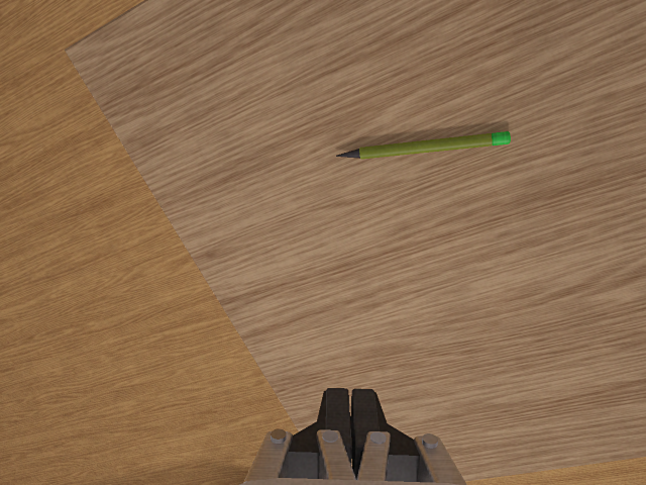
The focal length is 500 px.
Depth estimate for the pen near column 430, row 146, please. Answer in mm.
409 millimetres
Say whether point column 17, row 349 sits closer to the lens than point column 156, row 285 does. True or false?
false
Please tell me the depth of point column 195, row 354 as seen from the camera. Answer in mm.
1443 millimetres
